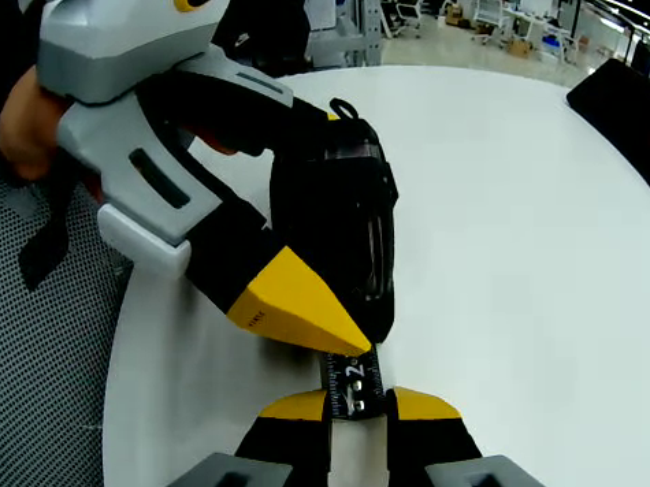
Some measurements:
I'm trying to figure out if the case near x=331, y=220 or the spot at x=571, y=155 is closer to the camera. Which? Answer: The case near x=331, y=220
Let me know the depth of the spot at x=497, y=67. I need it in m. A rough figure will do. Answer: 2.16 meters
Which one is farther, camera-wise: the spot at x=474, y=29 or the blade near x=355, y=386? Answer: The spot at x=474, y=29
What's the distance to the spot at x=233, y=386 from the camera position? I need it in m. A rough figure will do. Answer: 0.14 meters
